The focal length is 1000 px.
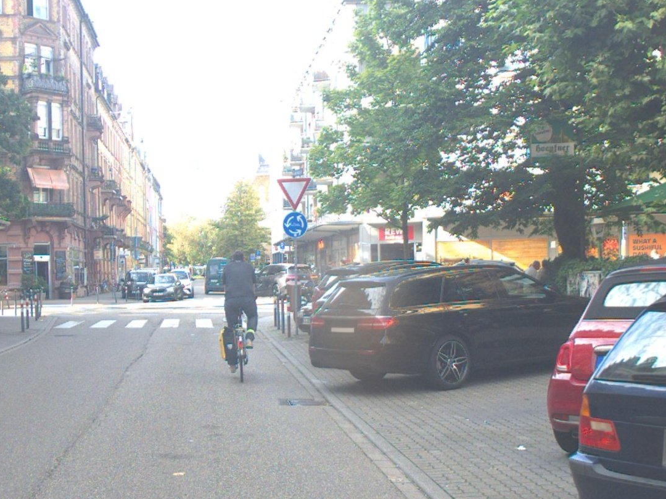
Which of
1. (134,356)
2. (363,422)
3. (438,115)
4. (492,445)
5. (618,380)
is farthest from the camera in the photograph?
(438,115)

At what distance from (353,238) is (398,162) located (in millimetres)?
28781

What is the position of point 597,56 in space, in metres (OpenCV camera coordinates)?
(4.45, -3.10, 17.40)

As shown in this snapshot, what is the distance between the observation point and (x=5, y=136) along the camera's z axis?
49103 millimetres

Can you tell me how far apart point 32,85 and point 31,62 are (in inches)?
73.8

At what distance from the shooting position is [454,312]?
12944 millimetres

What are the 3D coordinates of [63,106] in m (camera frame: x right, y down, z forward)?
(-15.57, -7.93, 56.73)

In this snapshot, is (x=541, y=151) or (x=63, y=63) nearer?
(x=541, y=151)

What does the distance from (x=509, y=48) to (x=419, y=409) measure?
375 inches

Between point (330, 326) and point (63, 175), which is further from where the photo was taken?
point (63, 175)

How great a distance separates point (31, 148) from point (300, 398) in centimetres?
4190

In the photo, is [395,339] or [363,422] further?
[395,339]

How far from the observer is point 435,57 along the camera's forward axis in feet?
72.1

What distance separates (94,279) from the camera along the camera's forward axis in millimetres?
71614

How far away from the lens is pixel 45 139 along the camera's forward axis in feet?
183

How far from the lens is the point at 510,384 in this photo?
42.1 ft

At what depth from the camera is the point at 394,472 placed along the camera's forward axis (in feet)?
25.4

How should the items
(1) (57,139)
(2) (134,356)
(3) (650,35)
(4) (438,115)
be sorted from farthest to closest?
(1) (57,139) → (4) (438,115) → (2) (134,356) → (3) (650,35)

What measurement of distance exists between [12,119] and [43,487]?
150 ft

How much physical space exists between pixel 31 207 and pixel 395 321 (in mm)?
42628

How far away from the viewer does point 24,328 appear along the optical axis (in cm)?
2564

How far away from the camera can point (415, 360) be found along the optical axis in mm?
12348

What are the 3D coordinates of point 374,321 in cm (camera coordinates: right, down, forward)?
(51, 85, 1245)
